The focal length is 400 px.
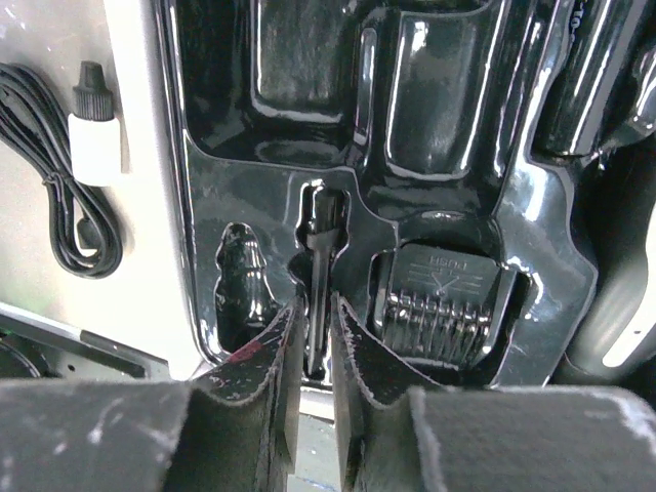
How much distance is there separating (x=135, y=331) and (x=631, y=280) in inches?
10.34

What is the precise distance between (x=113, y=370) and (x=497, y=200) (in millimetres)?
267

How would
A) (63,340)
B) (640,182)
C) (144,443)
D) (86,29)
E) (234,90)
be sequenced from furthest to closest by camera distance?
(63,340) → (86,29) → (234,90) → (640,182) → (144,443)

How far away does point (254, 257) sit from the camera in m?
0.152

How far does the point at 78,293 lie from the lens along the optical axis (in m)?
0.255

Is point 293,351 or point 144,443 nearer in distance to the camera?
point 144,443

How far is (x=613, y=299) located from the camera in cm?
13.2

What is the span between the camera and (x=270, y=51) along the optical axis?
151 mm

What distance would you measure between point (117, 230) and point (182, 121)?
116 millimetres

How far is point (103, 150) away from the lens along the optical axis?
0.603 ft

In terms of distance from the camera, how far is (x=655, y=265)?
0.121 meters

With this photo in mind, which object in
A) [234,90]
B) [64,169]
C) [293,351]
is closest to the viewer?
[293,351]

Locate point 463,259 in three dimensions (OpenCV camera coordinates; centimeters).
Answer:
(4.8, 0.4, 14.0)

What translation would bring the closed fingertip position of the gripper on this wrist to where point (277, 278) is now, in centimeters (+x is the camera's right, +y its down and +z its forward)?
(-1.5, -0.9, 0.1)

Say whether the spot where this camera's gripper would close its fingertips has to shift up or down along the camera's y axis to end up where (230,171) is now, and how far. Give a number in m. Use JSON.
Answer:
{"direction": "up", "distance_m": 0.046}

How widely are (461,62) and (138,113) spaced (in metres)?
0.105

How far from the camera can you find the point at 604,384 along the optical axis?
157mm

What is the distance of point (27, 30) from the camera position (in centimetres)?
18.0

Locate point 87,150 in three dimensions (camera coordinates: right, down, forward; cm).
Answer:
(-11.1, -4.6, 18.3)

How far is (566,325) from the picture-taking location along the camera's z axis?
0.442 ft

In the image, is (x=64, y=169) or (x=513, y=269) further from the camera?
(x=64, y=169)

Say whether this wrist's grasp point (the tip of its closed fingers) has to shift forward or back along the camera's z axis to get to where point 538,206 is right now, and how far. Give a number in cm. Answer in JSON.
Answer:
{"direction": "back", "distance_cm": 3.0}

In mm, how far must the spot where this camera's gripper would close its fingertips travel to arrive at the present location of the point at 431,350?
50

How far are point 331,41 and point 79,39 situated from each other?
0.386 ft

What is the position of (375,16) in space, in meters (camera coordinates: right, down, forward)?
(0.016, -0.076, 0.130)

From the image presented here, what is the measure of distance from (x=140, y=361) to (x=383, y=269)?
0.206 meters

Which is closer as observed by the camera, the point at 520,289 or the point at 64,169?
the point at 520,289
